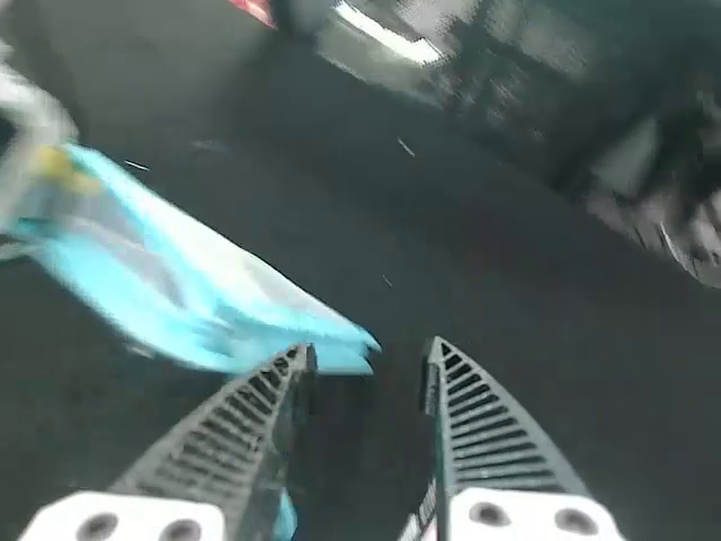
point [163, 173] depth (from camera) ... 396 mm
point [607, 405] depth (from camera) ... 336 mm
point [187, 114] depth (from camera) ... 434 mm
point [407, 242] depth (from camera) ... 388 mm
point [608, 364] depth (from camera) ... 353 mm
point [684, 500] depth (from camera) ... 308 mm
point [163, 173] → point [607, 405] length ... 357 mm
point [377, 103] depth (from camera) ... 475 mm
